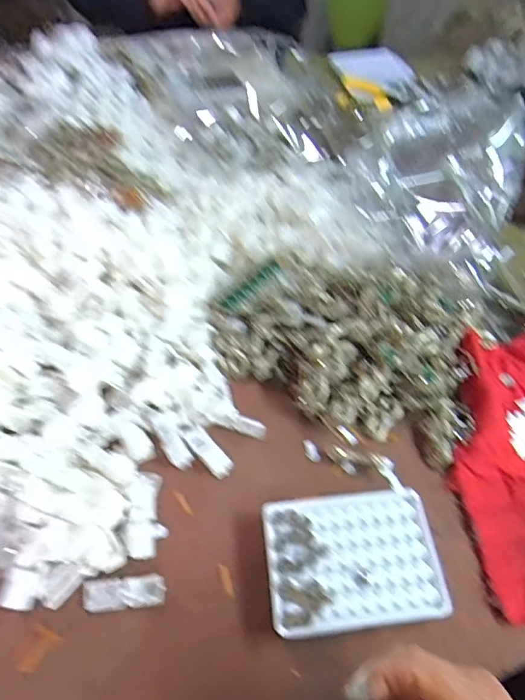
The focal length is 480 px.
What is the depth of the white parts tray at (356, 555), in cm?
38.8
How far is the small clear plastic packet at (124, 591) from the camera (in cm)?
36.7
